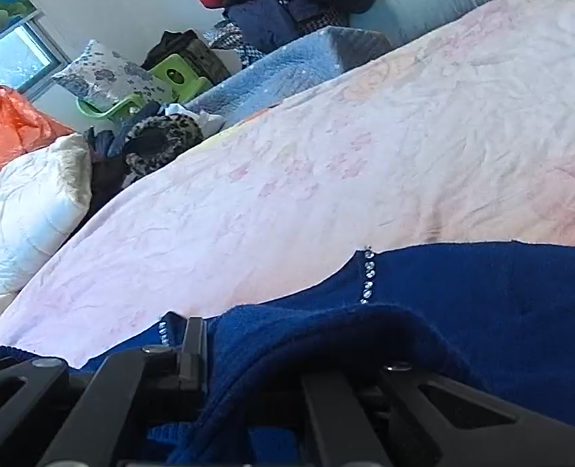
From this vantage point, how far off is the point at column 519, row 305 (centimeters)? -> 22.1 centimeters
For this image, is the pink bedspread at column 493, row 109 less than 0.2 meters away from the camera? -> nope
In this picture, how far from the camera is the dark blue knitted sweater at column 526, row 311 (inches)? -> 8.5 inches
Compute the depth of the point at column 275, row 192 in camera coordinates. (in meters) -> 0.494 meters
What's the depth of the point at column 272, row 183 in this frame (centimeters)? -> 51.2 centimeters
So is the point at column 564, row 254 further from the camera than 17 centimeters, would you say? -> yep
